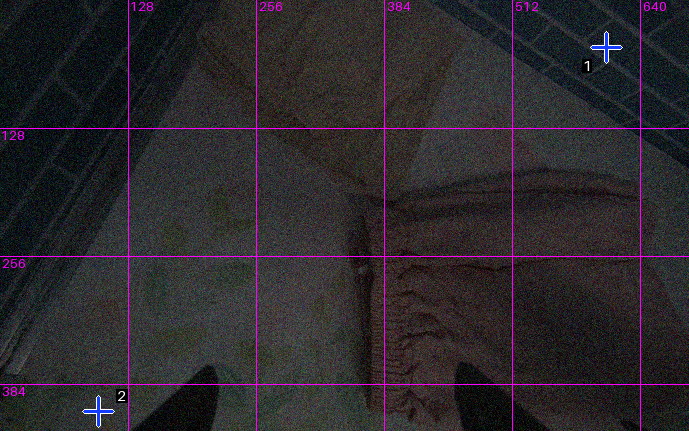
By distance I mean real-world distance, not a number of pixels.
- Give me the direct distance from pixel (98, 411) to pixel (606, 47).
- about 80.3 cm
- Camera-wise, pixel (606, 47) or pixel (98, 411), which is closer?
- pixel (98, 411)
